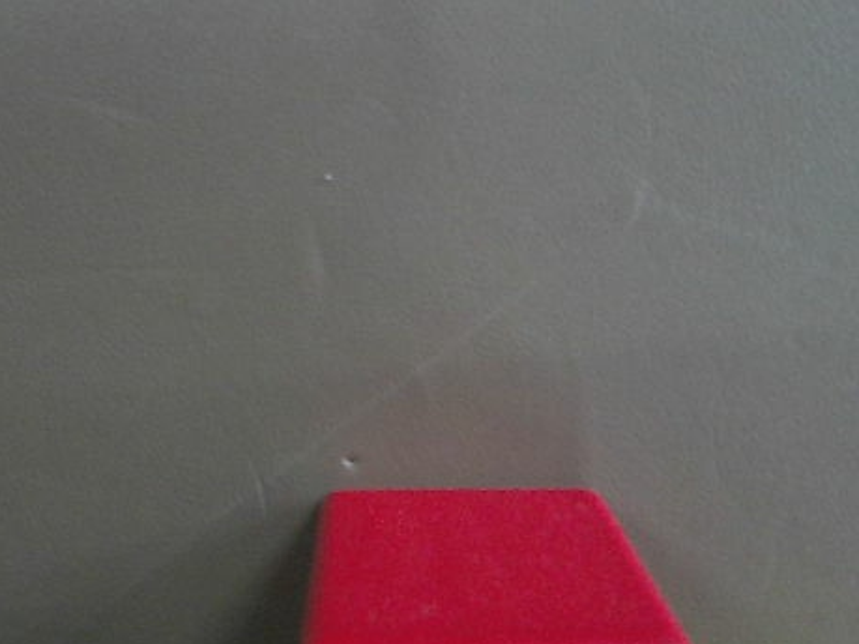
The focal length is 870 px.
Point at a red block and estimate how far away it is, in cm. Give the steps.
Pixel: (423, 571)
Edge pixels: (315, 572), (646, 572)
Span in pixels = 646 - 315 = 331 px
Real span ≈ 4.7 cm
Depth = focal length · real span / span in pixels = 870 · 4.7 / 331 = 12.4 cm
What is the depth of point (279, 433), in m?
0.15
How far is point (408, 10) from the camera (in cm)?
14.8
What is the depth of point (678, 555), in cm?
15.7
